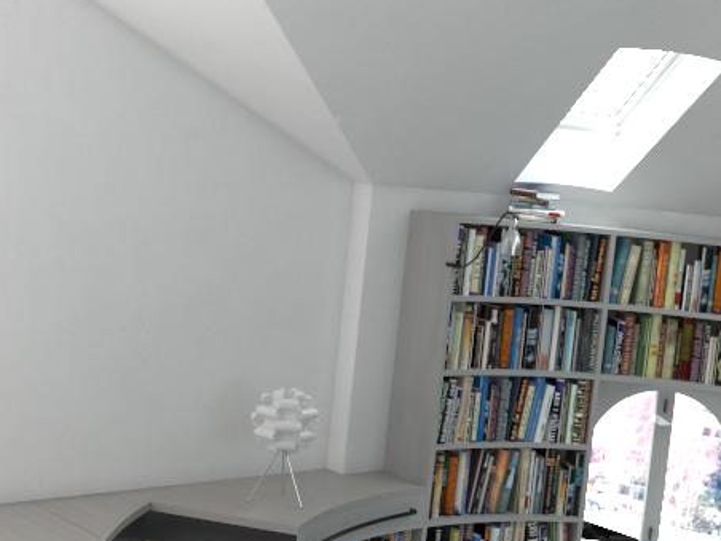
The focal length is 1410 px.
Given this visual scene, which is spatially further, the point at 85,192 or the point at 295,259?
the point at 295,259

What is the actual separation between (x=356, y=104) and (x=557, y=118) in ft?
3.95

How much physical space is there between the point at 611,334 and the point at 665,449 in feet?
8.85

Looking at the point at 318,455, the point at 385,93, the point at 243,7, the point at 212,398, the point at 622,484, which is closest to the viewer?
the point at 243,7

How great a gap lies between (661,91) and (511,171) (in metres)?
0.87

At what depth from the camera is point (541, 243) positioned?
7.46m

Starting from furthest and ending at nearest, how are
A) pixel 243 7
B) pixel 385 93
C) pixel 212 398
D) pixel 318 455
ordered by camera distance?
pixel 318 455 → pixel 212 398 → pixel 385 93 → pixel 243 7

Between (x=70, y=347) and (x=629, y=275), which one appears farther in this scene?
(x=629, y=275)

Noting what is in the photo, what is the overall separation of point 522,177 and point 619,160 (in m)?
0.55

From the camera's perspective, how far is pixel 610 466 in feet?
77.7

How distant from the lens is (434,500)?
724 centimetres

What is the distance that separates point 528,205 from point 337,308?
3.72ft

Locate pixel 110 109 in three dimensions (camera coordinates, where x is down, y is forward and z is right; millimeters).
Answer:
(-700, 6176, -1082)

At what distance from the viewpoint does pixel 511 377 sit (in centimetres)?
746

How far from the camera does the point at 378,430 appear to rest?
7316 mm

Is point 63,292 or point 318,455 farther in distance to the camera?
point 318,455

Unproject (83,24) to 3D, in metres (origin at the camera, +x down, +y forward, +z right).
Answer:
(-1.04, 6.03, -1.17)

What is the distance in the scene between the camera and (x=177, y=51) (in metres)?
6.25

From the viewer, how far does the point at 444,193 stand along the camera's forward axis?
7367 millimetres

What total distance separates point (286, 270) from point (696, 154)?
7.19 ft

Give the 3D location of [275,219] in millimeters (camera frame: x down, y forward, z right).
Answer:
(-247, 6846, -410)

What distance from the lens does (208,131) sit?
21.4 feet

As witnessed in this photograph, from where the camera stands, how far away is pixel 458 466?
7304mm
